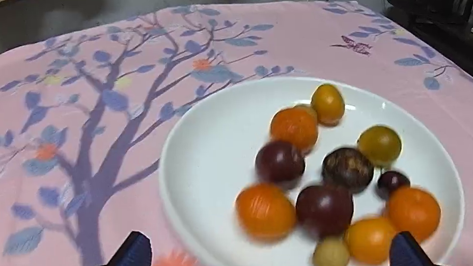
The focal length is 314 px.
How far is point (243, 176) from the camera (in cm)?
27.0
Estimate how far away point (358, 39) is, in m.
0.529
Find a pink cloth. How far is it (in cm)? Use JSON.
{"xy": [19, 132], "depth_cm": 28.8}
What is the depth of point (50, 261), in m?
0.189
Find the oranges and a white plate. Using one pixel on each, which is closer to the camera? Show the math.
Oranges: pixel (265, 212), depth ≈ 20.4 cm
White plate: pixel (198, 193), depth ≈ 24.5 cm
Depths: 20.4 < 24.5
Closer: oranges
